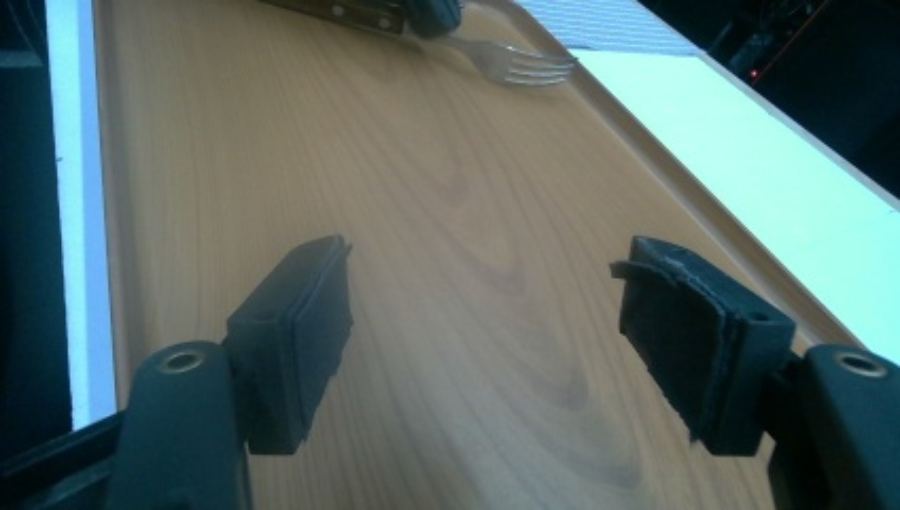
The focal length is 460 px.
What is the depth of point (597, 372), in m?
0.165
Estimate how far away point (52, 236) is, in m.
0.140
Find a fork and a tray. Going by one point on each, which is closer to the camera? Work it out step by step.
Fork: at (510, 66), depth ≈ 27.9 cm
Tray: at (298, 128), depth ≈ 20.1 cm
Comparison: 20.1 < 27.9
Closer: tray
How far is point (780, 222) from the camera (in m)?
0.284
